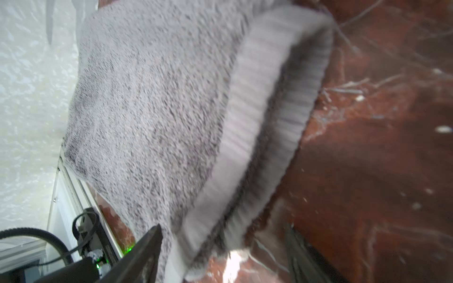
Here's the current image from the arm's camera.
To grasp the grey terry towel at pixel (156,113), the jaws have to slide left.
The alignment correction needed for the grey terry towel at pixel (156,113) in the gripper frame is 4.5 centimeters left and 5.3 centimeters up.
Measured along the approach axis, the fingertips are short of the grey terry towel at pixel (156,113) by 5.2 centimeters.
